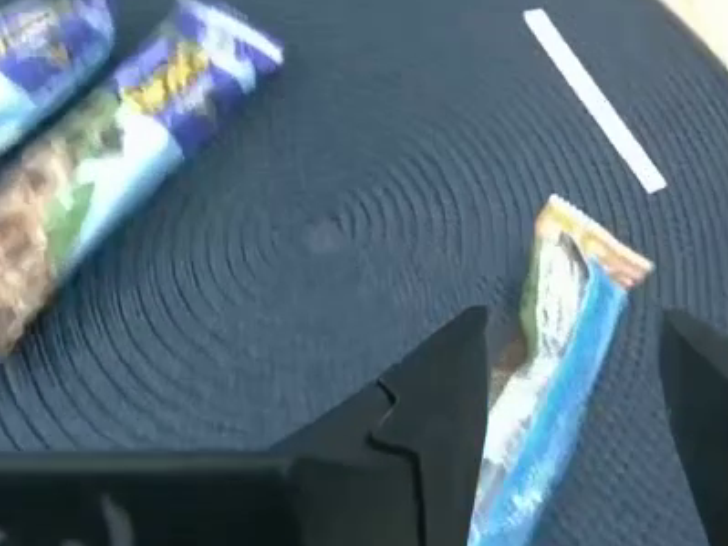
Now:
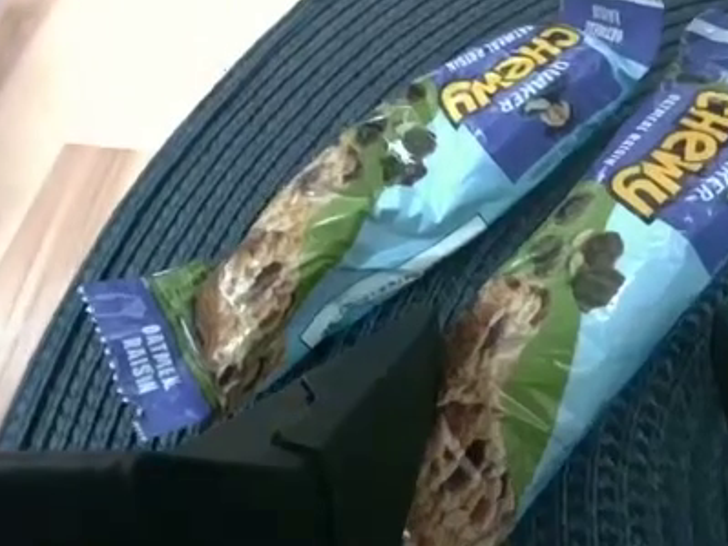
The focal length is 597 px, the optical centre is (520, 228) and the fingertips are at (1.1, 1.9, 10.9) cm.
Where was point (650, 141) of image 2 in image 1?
[145, 69]
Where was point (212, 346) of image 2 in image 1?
out of view
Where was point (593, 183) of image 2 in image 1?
[105, 90]
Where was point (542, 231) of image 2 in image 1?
[68, 119]
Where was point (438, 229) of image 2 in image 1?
out of view
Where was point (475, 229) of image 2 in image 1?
[2, 136]
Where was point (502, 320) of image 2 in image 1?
[44, 171]
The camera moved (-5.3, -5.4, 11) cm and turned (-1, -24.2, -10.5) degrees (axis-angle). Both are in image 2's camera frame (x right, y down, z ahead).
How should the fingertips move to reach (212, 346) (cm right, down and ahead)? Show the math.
Same point in image 1: out of view, so can't triangulate
Depth by eye ≈ 10.8 cm
Right of the camera = (x - centre x) * depth / focal length = (212 - 520) * 10.8 / 597 = -5.6 cm
Down from the camera = (y - centre y) * depth / focal length = (346 - 228) * 10.8 / 597 = 2.1 cm
From the fingertips = (right, down, depth) - fingertips = (-5.6, 2.1, 10.8) - (1.1, 1.9, 10.9) = (-6.7, 0.2, -0.1) cm
Between the fingers? no
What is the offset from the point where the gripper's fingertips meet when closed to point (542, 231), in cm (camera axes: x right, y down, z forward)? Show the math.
Same point in image 1: (68, 119)
Lens distortion: small
Without the rotation = (68, 119) rotated by (1, 24.2, 10.5) degrees = (403, 82)
Shift in y = 82 - 231 = -149 px
Pixels from centre = 82 - 228 = -146 px
Depth = (focal length * move down - pixels from centre * move ahead) / shift = (597 * (-5.4) - (-146) * 11) / (-149) = (-3223.8 - (-1606)) / (-149) = -1617.8 / (-149) = 10.9 cm
Right of the camera = (x - centre x) * depth / focal length = (542 - 520) * 10.9 / 597 = 0.4 cm
Down from the camera = (y - centre y) * depth / focal length = (231 - 228) * 10.9 / 597 = 0.1 cm
From the fingertips = (right, down, depth) - fingertips = (0.4, 0.1, 10.9) - (1.1, 1.9, 10.9) = (-0.7, -1.8, 0.0) cm
Between the fingers? maybe
